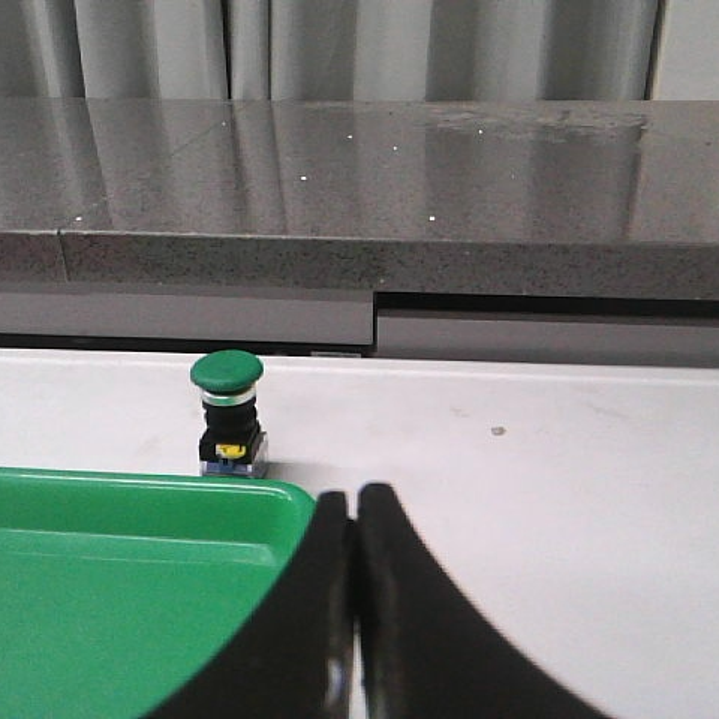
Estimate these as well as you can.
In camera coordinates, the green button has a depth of 386 mm.
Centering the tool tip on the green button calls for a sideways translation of 68 mm to the left.
